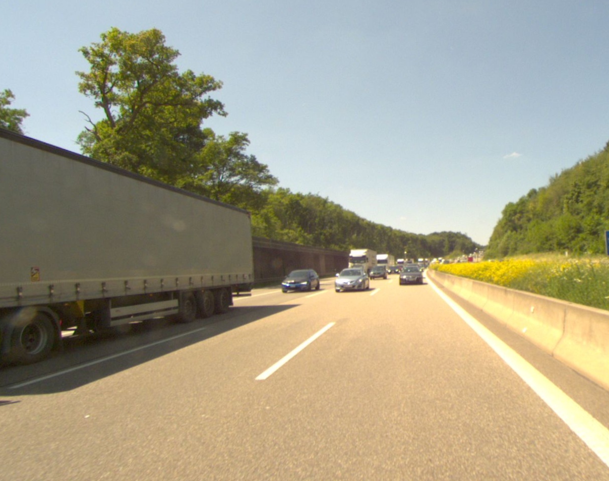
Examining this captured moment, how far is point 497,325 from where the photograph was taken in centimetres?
1057

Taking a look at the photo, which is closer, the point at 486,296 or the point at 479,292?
the point at 486,296

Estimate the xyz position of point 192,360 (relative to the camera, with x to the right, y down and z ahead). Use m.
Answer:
(-1.96, 2.28, 9.14)

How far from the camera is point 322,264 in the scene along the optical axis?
76.0m

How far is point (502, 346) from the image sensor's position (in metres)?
8.13

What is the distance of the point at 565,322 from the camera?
6184mm

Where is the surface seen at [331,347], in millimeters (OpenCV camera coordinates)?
(632, 2200, 9397)

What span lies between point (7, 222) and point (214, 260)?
26.2 ft

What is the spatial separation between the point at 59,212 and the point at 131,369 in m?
3.49

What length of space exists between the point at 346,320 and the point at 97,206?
6879 mm

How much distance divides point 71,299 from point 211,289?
6.30m

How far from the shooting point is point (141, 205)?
12825 millimetres

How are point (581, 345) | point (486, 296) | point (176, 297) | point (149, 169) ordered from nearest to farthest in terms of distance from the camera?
1. point (581, 345)
2. point (486, 296)
3. point (176, 297)
4. point (149, 169)

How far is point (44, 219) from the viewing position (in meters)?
9.74

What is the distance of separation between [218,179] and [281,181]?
7383 millimetres

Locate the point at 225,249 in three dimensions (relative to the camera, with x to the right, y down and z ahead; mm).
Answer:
(-2595, 399, 17684)

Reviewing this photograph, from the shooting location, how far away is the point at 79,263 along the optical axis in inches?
415

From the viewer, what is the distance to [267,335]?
39.1ft

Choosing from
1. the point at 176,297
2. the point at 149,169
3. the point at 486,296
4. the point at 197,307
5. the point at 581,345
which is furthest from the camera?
the point at 149,169

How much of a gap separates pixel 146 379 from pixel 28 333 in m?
2.93

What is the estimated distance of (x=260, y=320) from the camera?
15082 mm

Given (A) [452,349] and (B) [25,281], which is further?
(B) [25,281]

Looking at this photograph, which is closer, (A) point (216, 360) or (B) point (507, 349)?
(B) point (507, 349)
